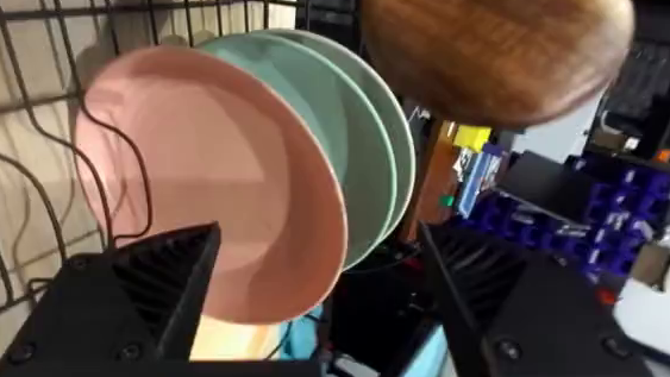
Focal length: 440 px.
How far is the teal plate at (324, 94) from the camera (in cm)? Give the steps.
True size: about 13.9 cm
Opposite edges: (256, 32), (386, 227)
Size in pixels = sqrt((386 - 256)^2 + (227 - 32)^2) = 234 px
Depth = focal length * true size / size in pixels = 440 * 13.9 / 234 = 26.1 cm
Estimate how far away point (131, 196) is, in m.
0.287
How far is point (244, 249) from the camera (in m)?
0.275
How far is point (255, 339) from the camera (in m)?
0.440
